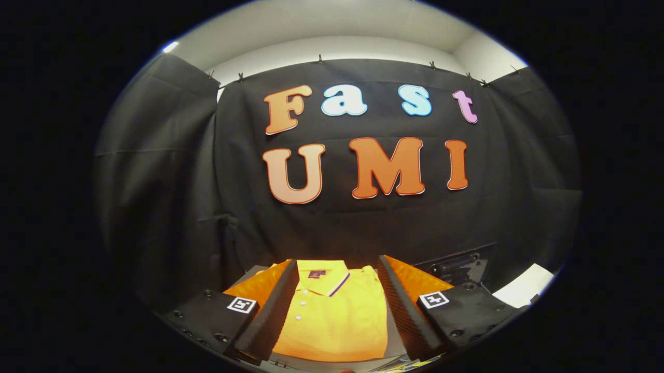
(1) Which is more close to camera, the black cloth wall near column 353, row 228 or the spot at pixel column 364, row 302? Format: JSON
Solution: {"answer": "spot at pixel column 364, row 302"}
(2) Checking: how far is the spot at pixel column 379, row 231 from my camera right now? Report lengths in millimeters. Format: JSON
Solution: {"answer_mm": 802}
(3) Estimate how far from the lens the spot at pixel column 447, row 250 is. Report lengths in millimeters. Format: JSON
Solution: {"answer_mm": 792}
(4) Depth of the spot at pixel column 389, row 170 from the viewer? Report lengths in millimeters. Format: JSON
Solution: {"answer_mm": 768}
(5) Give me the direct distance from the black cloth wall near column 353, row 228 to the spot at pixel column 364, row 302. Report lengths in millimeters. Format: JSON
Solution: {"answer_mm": 544}
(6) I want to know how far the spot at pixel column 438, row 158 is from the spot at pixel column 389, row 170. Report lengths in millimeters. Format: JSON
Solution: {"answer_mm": 295}
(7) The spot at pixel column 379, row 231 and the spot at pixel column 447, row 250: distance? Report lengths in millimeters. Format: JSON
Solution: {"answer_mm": 504}
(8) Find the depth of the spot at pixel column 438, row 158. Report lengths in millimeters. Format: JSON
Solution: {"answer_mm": 752}
